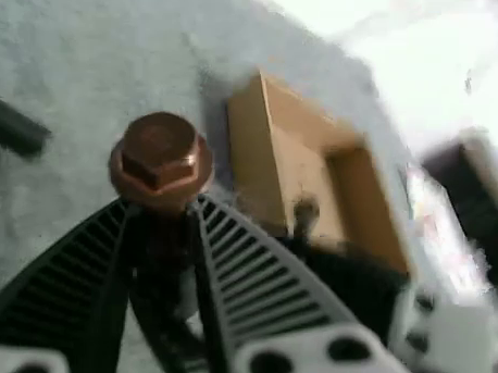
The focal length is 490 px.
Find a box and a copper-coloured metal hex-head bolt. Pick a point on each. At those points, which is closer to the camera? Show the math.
Box: at (295, 154), depth ≈ 40.4 cm
Copper-coloured metal hex-head bolt: at (162, 168), depth ≈ 10.1 cm
Compare the depths: 10.1 < 40.4
Closer: copper-coloured metal hex-head bolt
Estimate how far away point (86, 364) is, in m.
0.077
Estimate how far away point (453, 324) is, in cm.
11.5
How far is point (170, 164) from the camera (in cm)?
10.1
